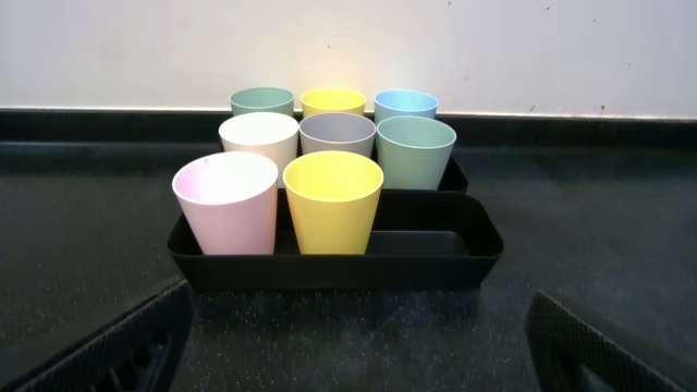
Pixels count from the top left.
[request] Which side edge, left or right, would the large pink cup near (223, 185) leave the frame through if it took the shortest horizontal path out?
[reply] Left
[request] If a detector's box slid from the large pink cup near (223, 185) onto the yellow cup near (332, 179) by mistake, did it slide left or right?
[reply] Right
